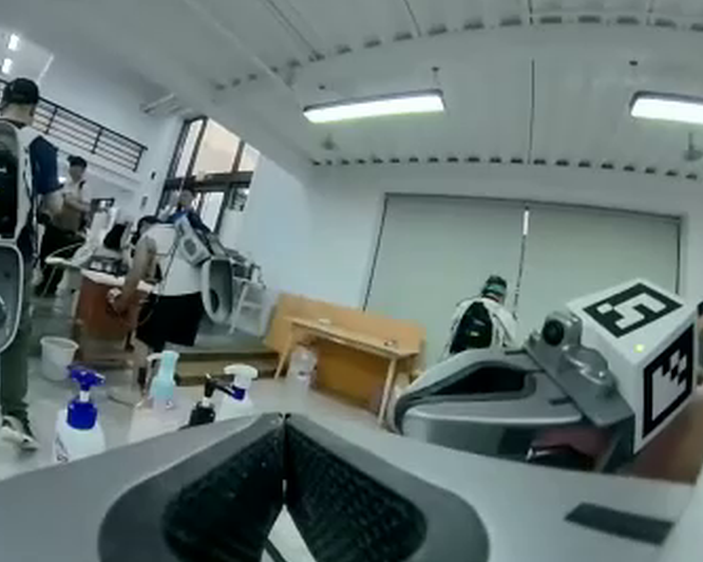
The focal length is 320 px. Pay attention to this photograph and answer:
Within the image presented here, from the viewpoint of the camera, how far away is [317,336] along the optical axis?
365.6 centimetres

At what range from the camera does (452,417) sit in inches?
6.52

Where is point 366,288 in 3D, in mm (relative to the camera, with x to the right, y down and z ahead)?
(188, 94, 4055)

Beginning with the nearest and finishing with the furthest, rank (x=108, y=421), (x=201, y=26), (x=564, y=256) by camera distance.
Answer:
(x=108, y=421) < (x=201, y=26) < (x=564, y=256)

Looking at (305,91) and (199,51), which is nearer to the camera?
(199,51)

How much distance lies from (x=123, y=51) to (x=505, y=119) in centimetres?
337.4

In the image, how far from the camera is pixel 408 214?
4.00 metres

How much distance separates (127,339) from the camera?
2.40 meters

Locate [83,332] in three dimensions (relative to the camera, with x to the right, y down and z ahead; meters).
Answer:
(-2.004, 0.441, 1.885)

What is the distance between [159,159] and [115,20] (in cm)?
519.5

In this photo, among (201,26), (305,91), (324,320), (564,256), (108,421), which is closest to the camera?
(108,421)

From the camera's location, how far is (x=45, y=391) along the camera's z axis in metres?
1.38

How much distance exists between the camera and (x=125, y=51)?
1.85 m

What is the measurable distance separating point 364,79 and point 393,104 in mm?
464

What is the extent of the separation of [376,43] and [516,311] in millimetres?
2869

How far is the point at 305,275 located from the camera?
4.39 m

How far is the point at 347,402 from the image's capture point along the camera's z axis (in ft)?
10.76

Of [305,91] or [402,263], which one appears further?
[402,263]

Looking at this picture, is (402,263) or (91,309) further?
(402,263)

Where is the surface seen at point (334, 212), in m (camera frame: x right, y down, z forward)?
(-0.216, -0.940, 4.324)

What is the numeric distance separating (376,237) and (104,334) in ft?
10.50

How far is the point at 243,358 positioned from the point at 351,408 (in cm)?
128.3

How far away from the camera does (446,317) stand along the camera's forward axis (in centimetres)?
364.3
